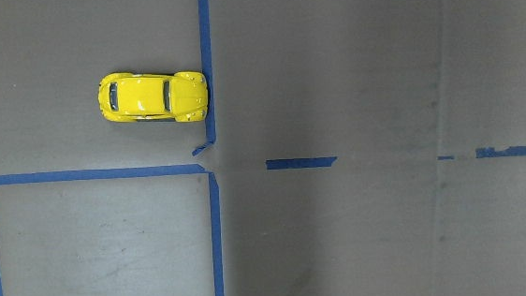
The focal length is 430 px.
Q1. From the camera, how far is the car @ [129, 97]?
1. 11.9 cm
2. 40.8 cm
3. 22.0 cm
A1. 2

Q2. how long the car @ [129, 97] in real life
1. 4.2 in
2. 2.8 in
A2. 1

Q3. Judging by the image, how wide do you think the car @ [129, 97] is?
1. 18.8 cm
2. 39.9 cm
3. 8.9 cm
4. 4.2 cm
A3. 4

